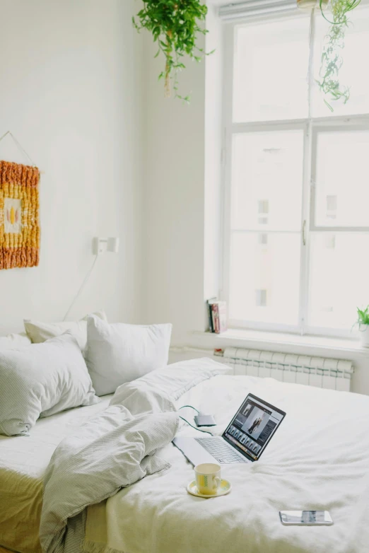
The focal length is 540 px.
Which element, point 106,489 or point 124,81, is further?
point 124,81

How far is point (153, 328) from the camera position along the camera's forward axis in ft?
9.78

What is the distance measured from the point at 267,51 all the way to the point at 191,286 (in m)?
1.70

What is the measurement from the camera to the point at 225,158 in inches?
151

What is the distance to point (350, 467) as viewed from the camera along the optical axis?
1887 millimetres

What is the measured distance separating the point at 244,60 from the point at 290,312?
5.93ft

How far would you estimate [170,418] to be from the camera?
1980 mm

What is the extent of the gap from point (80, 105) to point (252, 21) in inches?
55.8

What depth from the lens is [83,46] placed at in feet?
10.2

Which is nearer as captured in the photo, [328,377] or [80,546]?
[80,546]

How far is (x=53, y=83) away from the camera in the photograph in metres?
2.88

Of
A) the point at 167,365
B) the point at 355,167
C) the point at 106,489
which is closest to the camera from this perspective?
the point at 106,489

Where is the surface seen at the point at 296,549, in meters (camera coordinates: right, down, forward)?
(0.29, 0.71, 1.41)

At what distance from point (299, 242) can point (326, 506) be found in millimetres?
2289

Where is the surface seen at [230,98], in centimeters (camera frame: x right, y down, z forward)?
(33, -125, 379)

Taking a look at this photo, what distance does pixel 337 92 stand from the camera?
2.92 m

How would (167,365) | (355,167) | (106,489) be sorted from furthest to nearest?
(355,167)
(167,365)
(106,489)

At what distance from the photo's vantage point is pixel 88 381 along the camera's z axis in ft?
8.22

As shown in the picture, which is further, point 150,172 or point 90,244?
point 150,172

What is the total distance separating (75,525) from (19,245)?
1455 millimetres

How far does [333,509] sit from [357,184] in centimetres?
238

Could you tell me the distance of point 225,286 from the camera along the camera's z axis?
153 inches

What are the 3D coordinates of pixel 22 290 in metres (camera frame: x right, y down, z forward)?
(-0.82, 0.07, 2.74)
